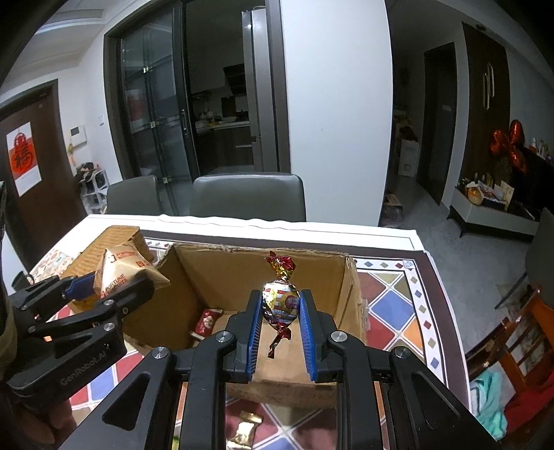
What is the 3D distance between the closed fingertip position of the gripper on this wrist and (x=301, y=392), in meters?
0.081

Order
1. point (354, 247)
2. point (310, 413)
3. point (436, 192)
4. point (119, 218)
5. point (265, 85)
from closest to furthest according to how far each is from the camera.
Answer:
1. point (310, 413)
2. point (354, 247)
3. point (119, 218)
4. point (265, 85)
5. point (436, 192)

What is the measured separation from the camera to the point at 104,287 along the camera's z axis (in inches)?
4.66

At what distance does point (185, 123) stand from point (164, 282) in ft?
4.976

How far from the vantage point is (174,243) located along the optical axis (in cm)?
26.3

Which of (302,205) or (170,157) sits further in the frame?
(170,157)

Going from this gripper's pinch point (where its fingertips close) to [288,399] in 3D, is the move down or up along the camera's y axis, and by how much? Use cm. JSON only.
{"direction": "down", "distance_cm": 11.2}

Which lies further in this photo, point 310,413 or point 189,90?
point 189,90

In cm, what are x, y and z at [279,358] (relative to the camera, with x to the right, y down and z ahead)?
(-0.1, 17.2, 27.2)

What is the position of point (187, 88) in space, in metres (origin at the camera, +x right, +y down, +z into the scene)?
(-0.651, -1.053, 1.124)

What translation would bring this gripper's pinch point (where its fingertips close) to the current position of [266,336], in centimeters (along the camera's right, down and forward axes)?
(-2.2, 11.1, 17.0)

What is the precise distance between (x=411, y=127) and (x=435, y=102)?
0.749 metres

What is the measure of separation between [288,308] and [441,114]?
3.080 meters

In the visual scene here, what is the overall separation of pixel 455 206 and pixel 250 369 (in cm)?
246.0

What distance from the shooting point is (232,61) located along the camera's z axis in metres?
2.409

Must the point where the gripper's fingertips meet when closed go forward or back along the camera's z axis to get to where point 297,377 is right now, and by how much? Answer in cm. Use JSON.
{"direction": "forward", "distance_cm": 11.6}

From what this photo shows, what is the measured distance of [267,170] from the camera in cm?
147.6

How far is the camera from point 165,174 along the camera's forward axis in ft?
5.206

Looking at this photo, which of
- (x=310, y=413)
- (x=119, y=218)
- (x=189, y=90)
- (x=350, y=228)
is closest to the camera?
(x=310, y=413)

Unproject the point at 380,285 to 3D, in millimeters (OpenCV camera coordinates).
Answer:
(193, 91, 376)

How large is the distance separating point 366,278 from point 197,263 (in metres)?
0.311

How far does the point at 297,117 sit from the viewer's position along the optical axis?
3.474 feet

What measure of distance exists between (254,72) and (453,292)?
2.053 meters

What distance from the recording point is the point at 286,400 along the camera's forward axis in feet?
0.533

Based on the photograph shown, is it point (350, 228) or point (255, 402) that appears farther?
point (350, 228)

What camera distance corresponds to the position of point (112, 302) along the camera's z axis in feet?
0.318

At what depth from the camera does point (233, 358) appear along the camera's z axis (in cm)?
6.8
